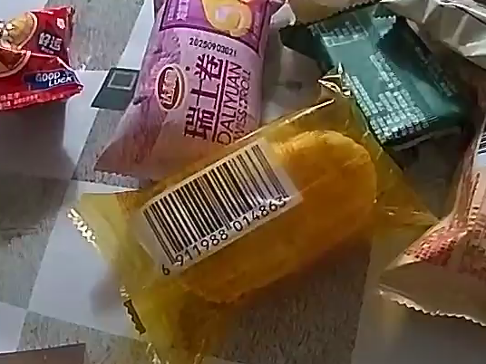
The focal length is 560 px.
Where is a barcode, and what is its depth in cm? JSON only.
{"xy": [249, 208], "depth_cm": 17.3}
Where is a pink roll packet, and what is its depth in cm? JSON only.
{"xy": [190, 72], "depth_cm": 20.9}
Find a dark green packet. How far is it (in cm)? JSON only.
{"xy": [385, 77], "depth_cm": 20.6}
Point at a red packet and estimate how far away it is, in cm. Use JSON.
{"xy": [0, 68], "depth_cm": 23.0}
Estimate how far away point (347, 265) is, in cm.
20.4
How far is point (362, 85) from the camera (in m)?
0.20
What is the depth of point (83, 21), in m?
0.29
